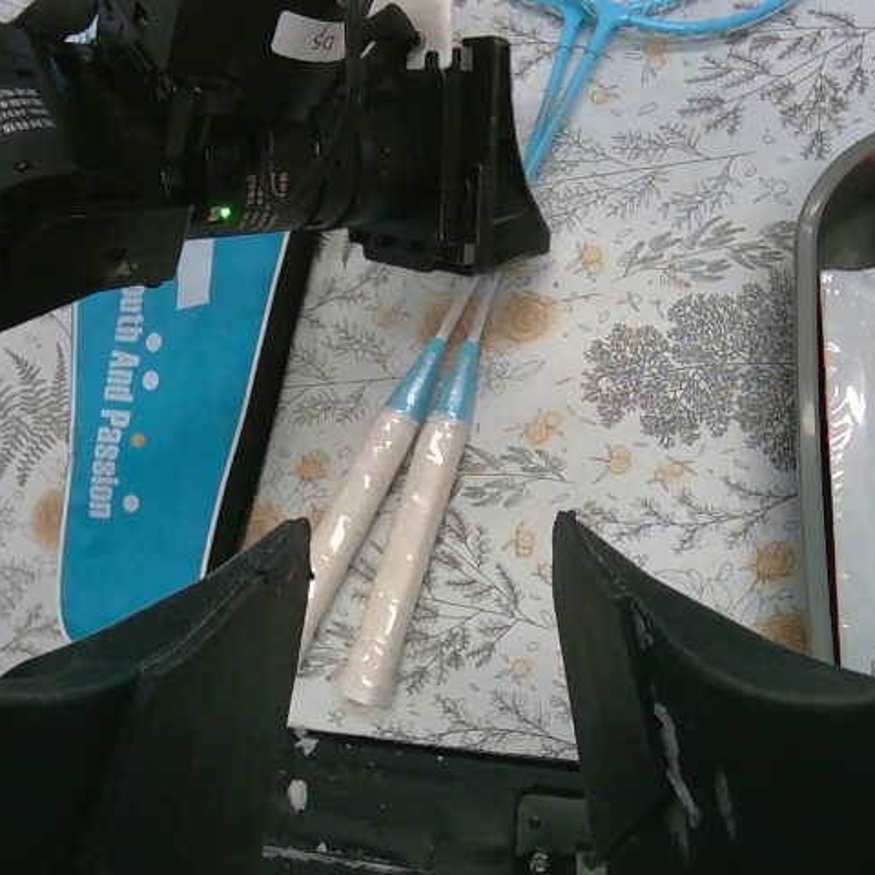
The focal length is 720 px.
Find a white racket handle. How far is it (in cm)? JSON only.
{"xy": [376, 655], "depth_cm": 38.7}
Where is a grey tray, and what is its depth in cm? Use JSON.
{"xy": [850, 217], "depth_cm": 35.8}
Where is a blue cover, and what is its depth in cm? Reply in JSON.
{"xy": [166, 356], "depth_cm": 44.4}
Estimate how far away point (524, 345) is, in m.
0.411
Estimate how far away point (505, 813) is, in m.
0.382
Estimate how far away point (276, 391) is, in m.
0.434
